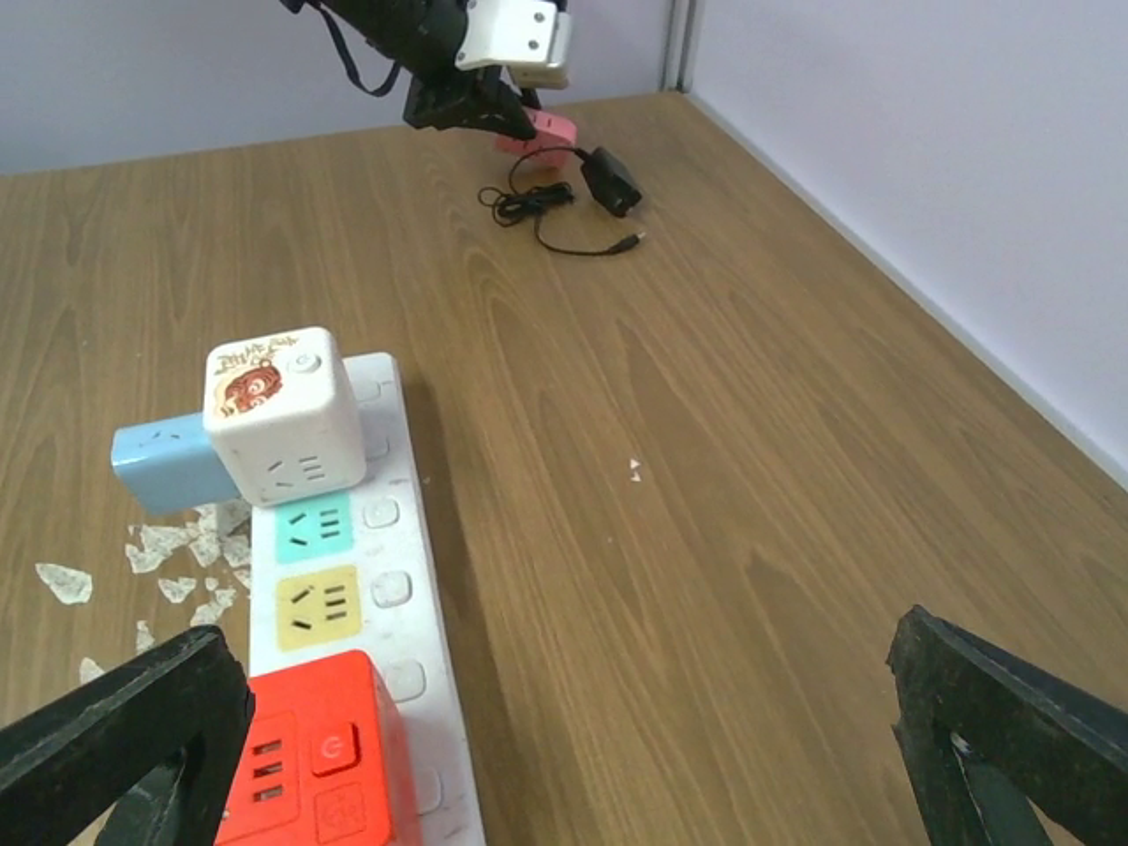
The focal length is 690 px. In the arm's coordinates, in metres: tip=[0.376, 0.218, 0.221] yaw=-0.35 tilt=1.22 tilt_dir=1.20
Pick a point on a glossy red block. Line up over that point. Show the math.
Glossy red block: pixel (319, 767)
Spot straight below the gripper: below the picture
Gap right in the picture ≈ -0.064 m
Gap up in the picture ≈ 0.020 m
Picture right, in the arm's axes = (cos(yaw), sin(yaw)) = (cos(-0.35), sin(-0.35)) = (0.939, -0.343)
Picture up, in the arm's axes = (-sin(yaw), cos(yaw)) = (0.343, 0.939)
Move = gap right × picture right + gap up × picture up = -0.064 × (0.939, -0.343) + 0.020 × (0.343, 0.939) = (-0.053, 0.041) m
Target = tip + move = (0.376, 0.218) + (-0.053, 0.041) = (0.323, 0.259) m
Distance to move = √((-0.053)² + 0.041²) = 0.067 m
Already lined up (within 0.02 m)? 0.067 ≥ 0.02, so no
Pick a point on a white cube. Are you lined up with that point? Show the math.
White cube: pixel (284, 411)
Spot straight below the gripper: below the picture
Gap right in the picture ≈ -0.111 m
Gap up in the picture ≈ 0.159 m
Picture right, in the arm's axes = (cos(yaw), sin(yaw)) = (cos(-0.35), sin(-0.35)) = (0.939, -0.343)
Picture up, in the arm's axes = (-sin(yaw), cos(yaw)) = (0.343, 0.939)
Move = gap right × picture right + gap up × picture up = -0.111 × (0.939, -0.343) + 0.159 × (0.343, 0.939) = (-0.050, 0.187) m
Target = tip + move = (0.376, 0.218) + (-0.050, 0.187) = (0.326, 0.405) m
Distance to move = √((-0.050)² + 0.187²) = 0.194 m
Lined up (within 0.02 m)? 0.194 ≥ 0.02, so no
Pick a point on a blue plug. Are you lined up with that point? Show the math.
Blue plug: pixel (164, 462)
Spot straight below the gripper: below the picture
Gap right in the picture ≈ -0.165 m
Gap up in the picture ≈ 0.148 m
Picture right, in the arm's axes = (cos(yaw), sin(yaw)) = (cos(-0.35), sin(-0.35)) = (0.939, -0.343)
Picture up, in the arm's axes = (-sin(yaw), cos(yaw)) = (0.343, 0.939)
Move = gap right × picture right + gap up × picture up = -0.165 × (0.939, -0.343) + 0.148 × (0.343, 0.939) = (-0.104, 0.196) m
Target = tip + move = (0.376, 0.218) + (-0.104, 0.196) = (0.272, 0.414) m
Distance to move = √((-0.104)² + 0.196²) = 0.222 m
Lined up (within 0.02 m)? 0.222 ≥ 0.02, so no
